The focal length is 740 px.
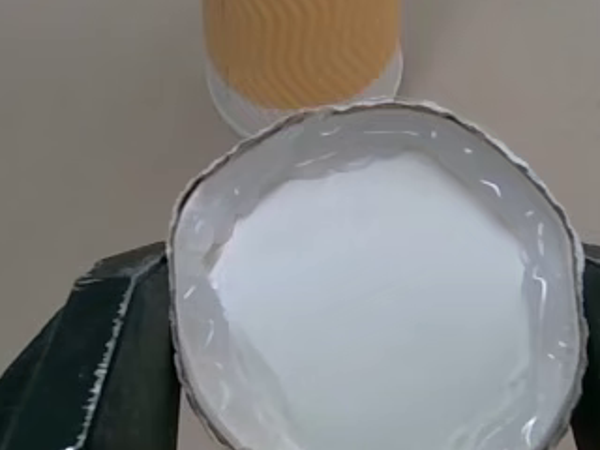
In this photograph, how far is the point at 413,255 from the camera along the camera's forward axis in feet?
0.319

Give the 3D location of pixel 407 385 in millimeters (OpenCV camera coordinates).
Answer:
(13, 20, 90)

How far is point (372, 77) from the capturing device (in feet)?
0.785

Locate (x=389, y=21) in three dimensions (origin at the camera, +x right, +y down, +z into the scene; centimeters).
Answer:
(2.8, -6.4, 23.1)

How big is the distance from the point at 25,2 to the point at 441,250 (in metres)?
0.245

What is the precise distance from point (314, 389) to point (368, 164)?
3.2 centimetres

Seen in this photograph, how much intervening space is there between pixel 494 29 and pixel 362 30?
0.075 m

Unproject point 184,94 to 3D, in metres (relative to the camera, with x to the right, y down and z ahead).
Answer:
(-0.040, -0.045, 0.259)

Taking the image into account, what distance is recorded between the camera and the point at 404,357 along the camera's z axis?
0.301 feet

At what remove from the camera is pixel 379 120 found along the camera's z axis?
10.1 cm

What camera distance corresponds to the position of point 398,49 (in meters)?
0.250

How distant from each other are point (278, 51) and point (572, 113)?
10.5 centimetres

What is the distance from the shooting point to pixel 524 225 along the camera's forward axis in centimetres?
9.5

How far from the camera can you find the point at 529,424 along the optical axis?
83mm

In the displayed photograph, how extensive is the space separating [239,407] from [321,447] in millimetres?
11

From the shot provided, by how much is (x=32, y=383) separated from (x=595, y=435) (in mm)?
62

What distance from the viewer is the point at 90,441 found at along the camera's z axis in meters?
0.062

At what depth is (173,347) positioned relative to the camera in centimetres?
9.6
